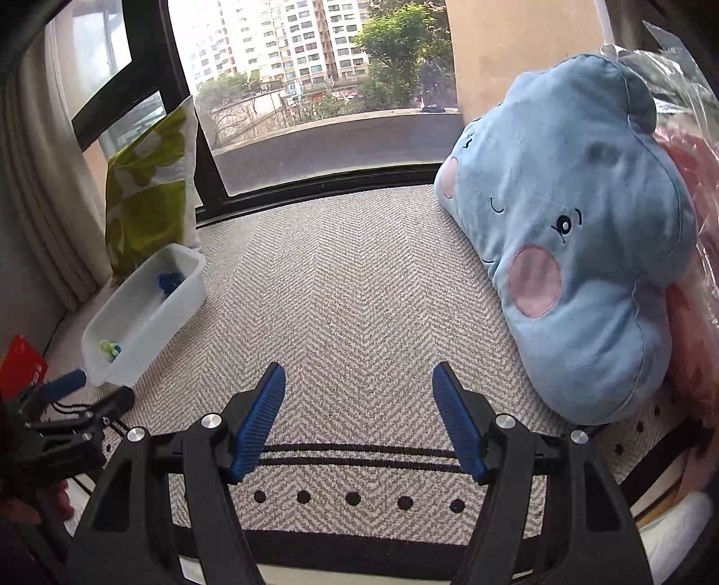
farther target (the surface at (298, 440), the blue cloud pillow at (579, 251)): surface at (298, 440)
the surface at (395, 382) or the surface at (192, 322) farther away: surface at (192, 322)
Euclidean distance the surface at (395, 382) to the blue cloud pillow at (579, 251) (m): 0.222
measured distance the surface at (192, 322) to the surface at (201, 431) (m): 0.398
